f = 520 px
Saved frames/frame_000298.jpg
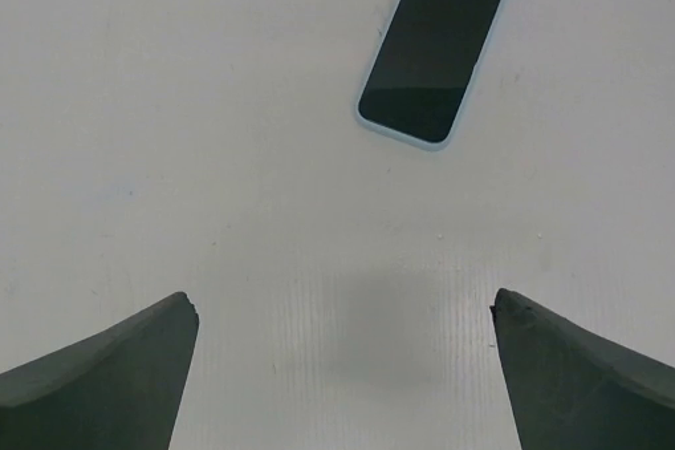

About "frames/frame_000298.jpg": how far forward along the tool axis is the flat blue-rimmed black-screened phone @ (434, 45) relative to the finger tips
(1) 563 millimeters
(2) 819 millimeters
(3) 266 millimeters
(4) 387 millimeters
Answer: (3)
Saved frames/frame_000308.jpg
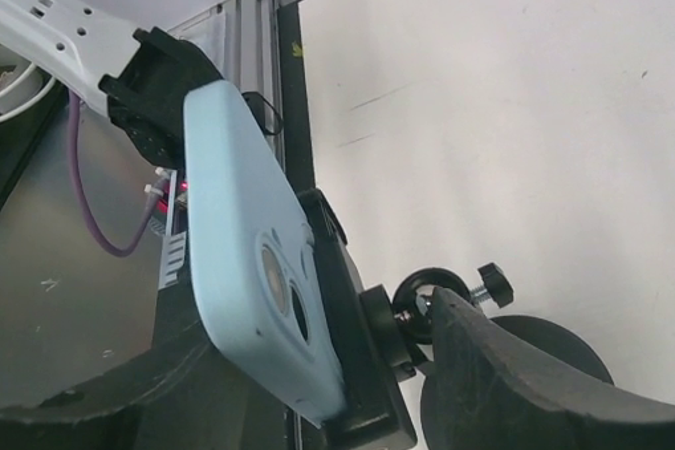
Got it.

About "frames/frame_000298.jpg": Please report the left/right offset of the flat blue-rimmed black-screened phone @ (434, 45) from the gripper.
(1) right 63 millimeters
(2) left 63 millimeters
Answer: (1)
